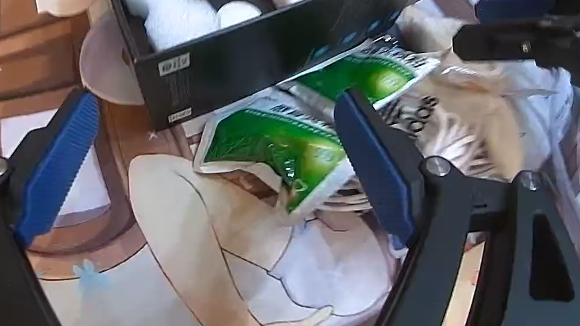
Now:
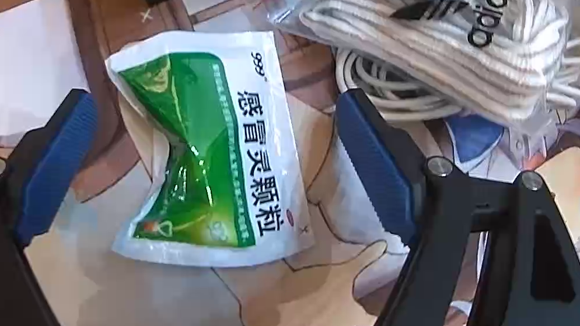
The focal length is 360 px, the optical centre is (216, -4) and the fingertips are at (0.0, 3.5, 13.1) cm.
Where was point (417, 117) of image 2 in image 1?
[355, 208]
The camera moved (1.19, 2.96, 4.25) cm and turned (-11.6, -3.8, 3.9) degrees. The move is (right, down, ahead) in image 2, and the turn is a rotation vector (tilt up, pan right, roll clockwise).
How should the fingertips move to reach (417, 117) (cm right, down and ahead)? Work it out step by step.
In image 1: (355, 208)
Lens distortion: too large to triangulate
Depth by eye: about 11.1 cm
Right of the camera: about 7.4 cm
Down from the camera: about 4.4 cm
From the fingertips = (right, down, depth) - fingertips = (7.4, 4.4, 11.1) - (0.0, 3.5, 13.1) = (7.4, 0.9, -2.0) cm
Between the fingers? no
